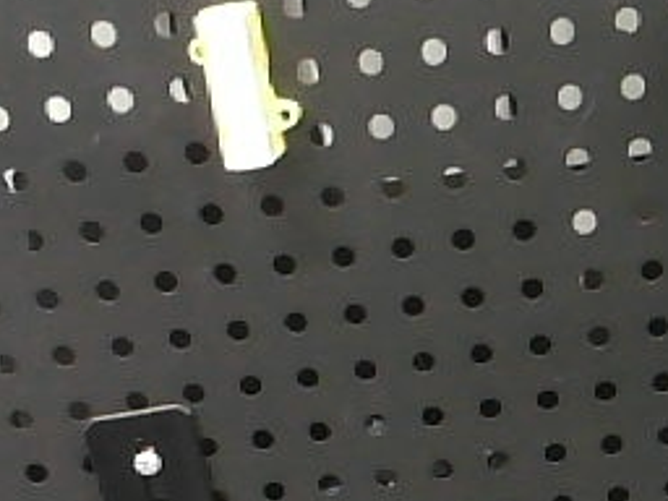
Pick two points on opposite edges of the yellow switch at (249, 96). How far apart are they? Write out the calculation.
True size ≈ 3.8 cm
Endpoints: (221, 5), (270, 165)
Apparent size = √((270 - 221)² + (165 - 5)²) = 167 px
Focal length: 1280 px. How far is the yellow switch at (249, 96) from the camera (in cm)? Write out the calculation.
Depth = focal length × true size / apparent size = 1280 × 3.8 / 167 = 29.1 cm
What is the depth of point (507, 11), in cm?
31.7
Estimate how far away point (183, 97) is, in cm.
32.3
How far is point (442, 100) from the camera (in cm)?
32.4
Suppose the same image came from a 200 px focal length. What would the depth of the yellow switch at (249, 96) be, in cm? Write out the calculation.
Depth = focal length × true size / apparent size = 200 × 3.8 / 167 = 4.6 cm
